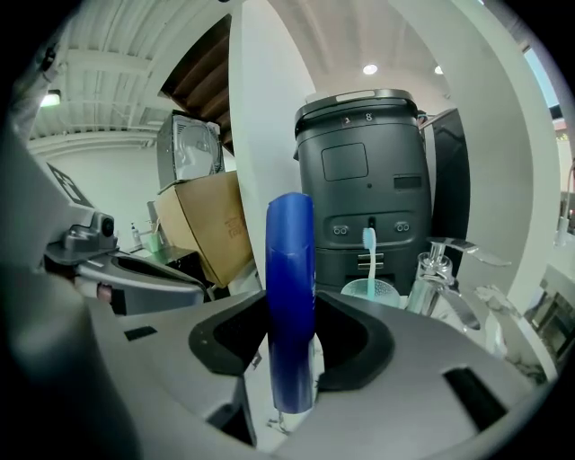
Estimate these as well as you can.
How far does the camera sit from the smooth blue bottle located at [289, 297]? [cm] Digits only.
Answer:
7.9
depth of the spot at pixel [277, 163]
[cm] Digits only.
Answer:
67.3
Estimate the distance between the camera and the spot at pixel [249, 135]. [cm] Digits only.
Answer:
48.0
depth from camera for the spot at pixel [336, 275]
[cm] Digits only.
Answer:
54.8
What's the z-distance of the spot at pixel [323, 228] from the camera? [cm] Digits only.
Answer:
53.5
hey which is further back, the spot at pixel [288, 185] or the spot at pixel [253, 278]
Answer:
spot at pixel [253, 278]
